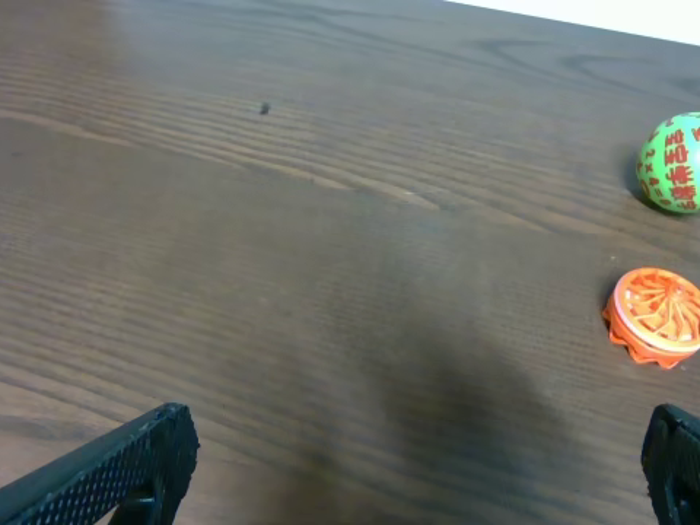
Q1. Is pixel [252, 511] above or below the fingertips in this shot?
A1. Below.

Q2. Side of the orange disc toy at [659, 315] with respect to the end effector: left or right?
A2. Right.

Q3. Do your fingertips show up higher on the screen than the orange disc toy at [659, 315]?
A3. No.

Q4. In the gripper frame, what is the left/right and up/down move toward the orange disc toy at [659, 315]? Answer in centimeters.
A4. 12.8 cm to the right, 5.8 cm down.

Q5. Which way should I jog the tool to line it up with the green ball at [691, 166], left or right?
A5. Right.

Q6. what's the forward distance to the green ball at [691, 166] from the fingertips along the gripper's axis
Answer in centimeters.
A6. Around 21.8 cm.

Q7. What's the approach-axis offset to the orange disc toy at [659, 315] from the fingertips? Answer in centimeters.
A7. Around 13.6 cm.

